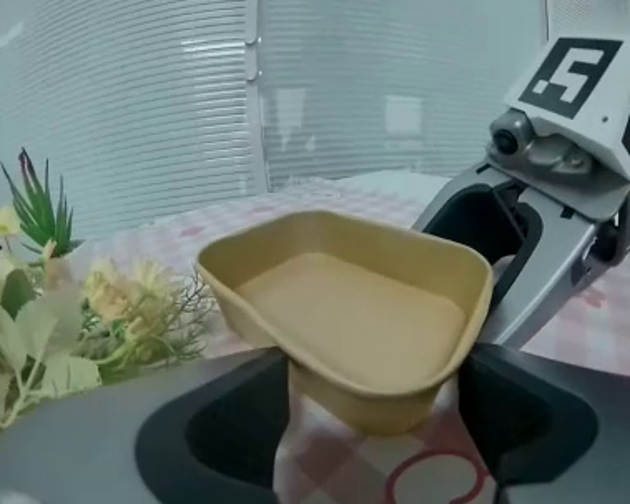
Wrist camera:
Prompt: From where the camera stands, is pixel <378, 278> or pixel <216, 235> closer? Answer in a sentence.
Response: Pixel <378, 278> is in front.

Prompt: Work out how far pixel <461, 444> is from the camera's viewpoint. Tell me briefly.
Response: Looks like 81 mm.

Prompt: how much farther is pixel <363, 42> compared to pixel <364, 261>
Tell me briefly.
Response: Looks like 374 mm.

Prompt: How far away does pixel <363, 331> sit from the point where this was shot? Tell me briefly.
Response: Close to 136 mm.

